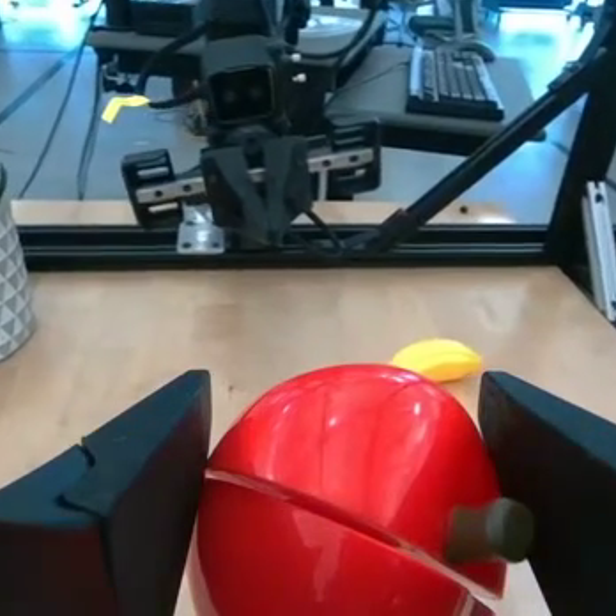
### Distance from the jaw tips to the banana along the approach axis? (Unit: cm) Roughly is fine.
Still 33 cm.

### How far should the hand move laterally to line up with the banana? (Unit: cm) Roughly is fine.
It's 10 cm to the right.

